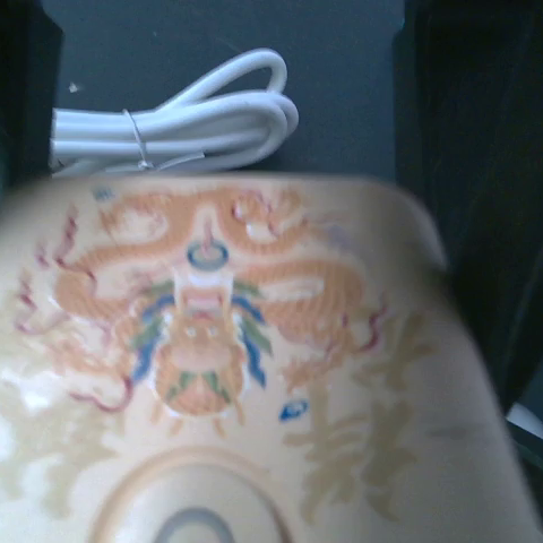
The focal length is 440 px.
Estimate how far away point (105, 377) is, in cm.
3.9
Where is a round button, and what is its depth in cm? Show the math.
Pixel: (191, 503)
Opposite edges: (118, 503), (269, 503)
Apparent size = 269 − 118 = 151 px
True size ≈ 1.1 cm
Depth = focal length × true size / apparent size = 440 × 1.1 / 151 = 3.2 cm
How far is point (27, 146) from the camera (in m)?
0.07
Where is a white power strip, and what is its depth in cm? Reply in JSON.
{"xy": [201, 130], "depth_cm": 19.4}
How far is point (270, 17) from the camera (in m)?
0.34
